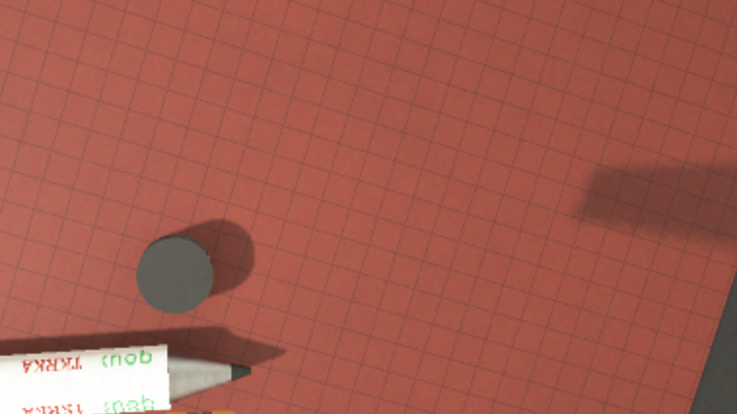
1. Estimate the depth separation of point 586,102 relative to the cap seen at 175,273.
A) 21 millimetres
B) 37 millimetres
B
2. Tell me the distance from the viewpoint to point 432,251.
A) 752 millimetres
B) 440 millimetres
C) 151 millimetres
D) 258 millimetres
D
3. From where this photo was taken, how far away is the marker seen at 53,385?
A) 216 millimetres
B) 456 millimetres
A
4. What's the camera depth reading for point 51,98?
A) 228 millimetres
B) 87 millimetres
C) 369 millimetres
D) 141 millimetres
A
5. From the camera, how far is point 304,107?
A) 534 millimetres
B) 245 millimetres
B
6. what is distance of point 617,131 to the camera
A) 475 millimetres
B) 268 millimetres
C) 839 millimetres
B
7. What's the distance from my viewpoint to point 489,379?
A) 182 millimetres
B) 265 millimetres
B
